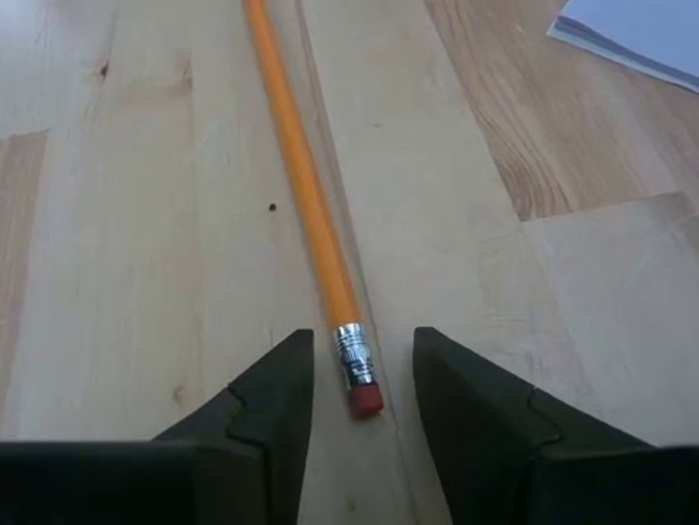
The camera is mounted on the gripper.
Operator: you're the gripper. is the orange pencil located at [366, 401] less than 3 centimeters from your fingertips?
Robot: Yes.
